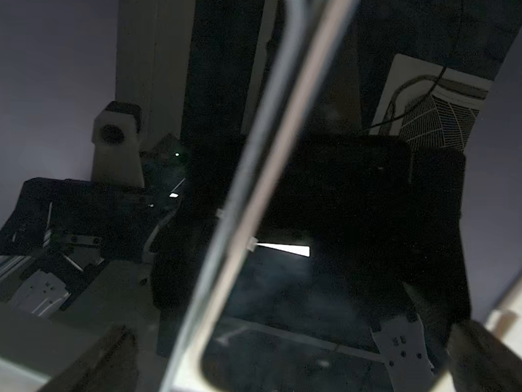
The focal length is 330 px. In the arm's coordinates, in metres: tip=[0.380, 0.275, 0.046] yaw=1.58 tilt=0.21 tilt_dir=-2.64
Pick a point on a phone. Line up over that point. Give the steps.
Phone: pixel (509, 32)
Spot straight below the gripper: (300, 282)
Gap right in the image: about 0.052 m
Gap up in the image: about 0.080 m
Image right, in the arm's axes = (cos(yaw), sin(yaw)) = (cos(1.58), sin(1.58)) = (-0.009, 1.000)
Image up, in the arm's axes = (-sin(yaw), cos(yaw)) = (-1.000, -0.009)
Move = gap right * image right + gap up * image up = 0.052 * (-0.009, 1.000) + 0.080 * (-1.000, -0.009) = (-0.080, 0.051) m
Goal = tip + move = (0.380, 0.275) + (-0.080, 0.051) = (0.300, 0.326) m
Length of the move = sqrt((-0.080)^2 + 0.051^2) = 0.095 m
Lined up already (within 0.02 m)? 0.095 >= 0.02, so no
